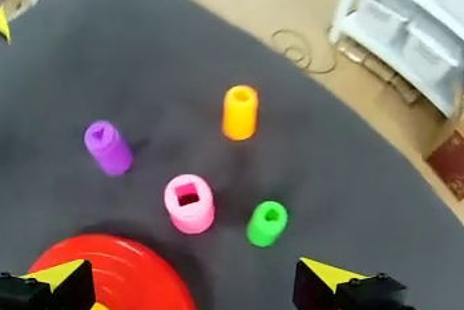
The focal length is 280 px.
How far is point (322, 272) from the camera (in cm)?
9.1
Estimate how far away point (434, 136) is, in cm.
114.2
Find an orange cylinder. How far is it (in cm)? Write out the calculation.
Position in the image: (239, 112)
Edge pixels: (222, 113), (257, 113)
Size in pixels = 257 - 222 = 35 px
Physical size ≈ 3.3 cm
Distance = focal length · physical size / size in pixels = 280 · 3.3 / 35 = 26.4 cm
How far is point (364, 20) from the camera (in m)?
1.247
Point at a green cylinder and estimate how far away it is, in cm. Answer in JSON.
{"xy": [266, 224], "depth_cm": 20.8}
